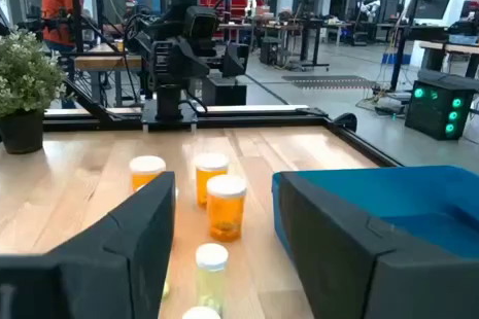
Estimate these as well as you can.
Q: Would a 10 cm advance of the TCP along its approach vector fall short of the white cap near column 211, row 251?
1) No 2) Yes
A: 2
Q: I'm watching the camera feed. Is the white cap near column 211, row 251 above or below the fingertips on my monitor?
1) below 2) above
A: 1
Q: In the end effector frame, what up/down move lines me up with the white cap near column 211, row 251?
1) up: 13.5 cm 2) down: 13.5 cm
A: 2
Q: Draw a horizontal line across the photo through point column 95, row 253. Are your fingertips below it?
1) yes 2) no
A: 2
